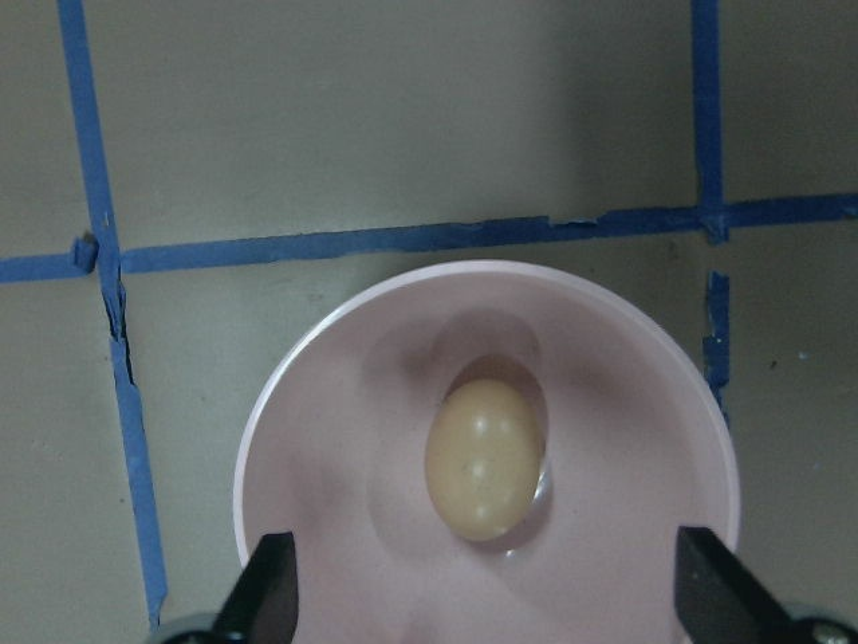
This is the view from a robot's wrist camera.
**Question:** How far from the tips of my gripper is the egg?
[A] 6 cm
[B] 14 cm
[C] 4 cm
[D] 9 cm
**Answer:** A

